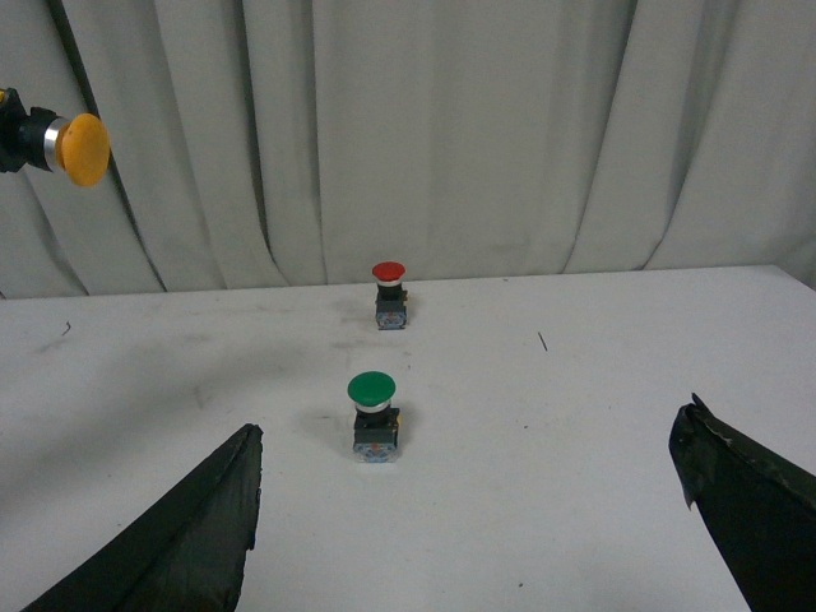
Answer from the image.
Q: Scanning the image like a line of English text, which would you come to first, the yellow cap near (83,143) or the green-capped button near (372,389)?
A: The yellow cap.
Q: Suppose a light puff of air blows the yellow cap near (83,143) slightly toward the camera's right. Do the yellow cap near (83,143) and the green-capped button near (372,389) end up closer together or further apart?
A: Closer together.
Q: A caption banner slides in from one edge of the photo. From which edge, top or bottom, must it come to cover the yellow cap near (83,143) before the green-capped button near (372,389)?
A: Top.
Q: If this picture were rotated 90 degrees clockwise, which of the yellow cap near (83,143) or the red button near (389,270) would be further left?
A: The red button.
